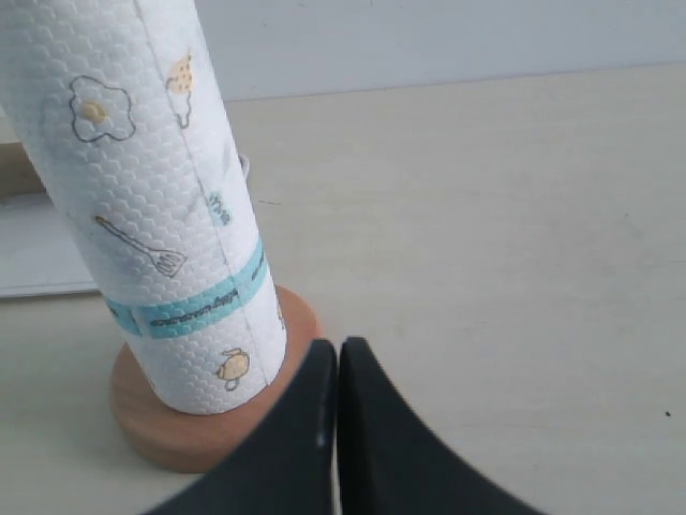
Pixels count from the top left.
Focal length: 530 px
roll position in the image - x=162, y=205
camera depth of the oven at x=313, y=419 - Not found
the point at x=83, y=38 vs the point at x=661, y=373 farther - The point at x=661, y=373
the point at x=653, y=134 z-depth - 49.5 centimetres
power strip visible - Nope
